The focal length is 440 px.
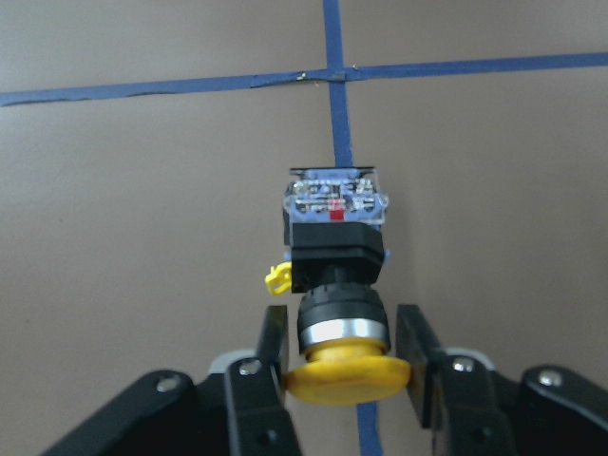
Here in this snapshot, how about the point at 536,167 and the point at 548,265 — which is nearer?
the point at 548,265

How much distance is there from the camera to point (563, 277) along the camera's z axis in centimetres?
20.8

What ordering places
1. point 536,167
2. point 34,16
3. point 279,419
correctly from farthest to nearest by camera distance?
point 34,16, point 536,167, point 279,419

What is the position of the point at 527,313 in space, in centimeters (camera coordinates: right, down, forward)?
(9.9, 4.0, 20.2)

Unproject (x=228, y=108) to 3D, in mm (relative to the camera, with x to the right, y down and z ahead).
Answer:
(-47, -67, 251)

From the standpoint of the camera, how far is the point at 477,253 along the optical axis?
0.702 feet

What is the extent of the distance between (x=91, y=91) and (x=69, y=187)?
0.063 meters

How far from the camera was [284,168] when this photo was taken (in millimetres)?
235

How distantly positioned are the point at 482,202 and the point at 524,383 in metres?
0.136

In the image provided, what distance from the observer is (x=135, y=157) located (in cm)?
24.0

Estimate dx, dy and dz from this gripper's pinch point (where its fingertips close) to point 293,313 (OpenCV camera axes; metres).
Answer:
(-0.020, 0.002, 0.046)

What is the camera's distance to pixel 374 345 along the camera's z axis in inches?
4.98

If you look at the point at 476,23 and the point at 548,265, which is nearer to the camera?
the point at 548,265

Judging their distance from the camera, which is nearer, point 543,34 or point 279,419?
point 279,419

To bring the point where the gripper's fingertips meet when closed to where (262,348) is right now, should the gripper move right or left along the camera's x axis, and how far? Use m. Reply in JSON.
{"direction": "left", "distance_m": 0.025}

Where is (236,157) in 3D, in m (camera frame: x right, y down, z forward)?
(-0.041, -0.037, 0.238)

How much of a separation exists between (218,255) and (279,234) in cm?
3.2

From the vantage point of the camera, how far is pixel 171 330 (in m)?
0.203

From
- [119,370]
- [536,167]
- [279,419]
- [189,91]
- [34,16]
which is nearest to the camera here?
[279,419]

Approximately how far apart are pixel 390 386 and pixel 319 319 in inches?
1.06

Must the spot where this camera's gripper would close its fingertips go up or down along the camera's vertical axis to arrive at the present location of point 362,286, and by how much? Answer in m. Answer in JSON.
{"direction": "up", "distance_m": 0.020}

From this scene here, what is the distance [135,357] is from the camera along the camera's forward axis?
198 mm

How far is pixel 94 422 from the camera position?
0.306ft

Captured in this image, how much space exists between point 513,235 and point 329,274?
0.122 metres

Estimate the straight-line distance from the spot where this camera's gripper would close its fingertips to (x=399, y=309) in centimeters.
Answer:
2.3

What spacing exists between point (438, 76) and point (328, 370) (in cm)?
19.9

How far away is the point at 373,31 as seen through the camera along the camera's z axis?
0.892 feet
